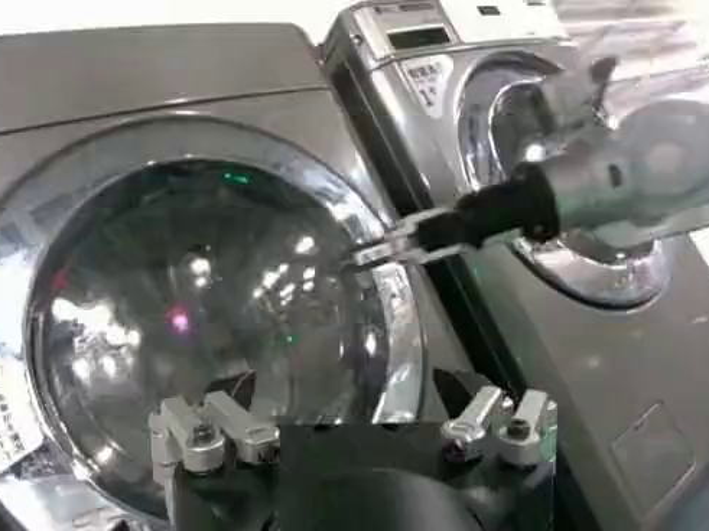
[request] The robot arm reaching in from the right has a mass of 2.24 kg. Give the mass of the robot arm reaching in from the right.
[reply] 2.24 kg
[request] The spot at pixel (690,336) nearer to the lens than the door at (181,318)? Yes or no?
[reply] No
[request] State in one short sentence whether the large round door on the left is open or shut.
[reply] The large round door on the left appears to be shut.
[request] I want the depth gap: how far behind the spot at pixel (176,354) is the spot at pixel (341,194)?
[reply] 4.8 inches
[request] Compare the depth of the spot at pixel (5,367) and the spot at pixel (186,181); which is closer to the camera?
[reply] The spot at pixel (5,367)
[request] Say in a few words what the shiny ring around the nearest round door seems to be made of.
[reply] Chrome or chrome-coated plastic
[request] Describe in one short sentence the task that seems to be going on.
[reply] A robot arm seems to be reaching for the edge of a washing machine's door, perhaps to open it.
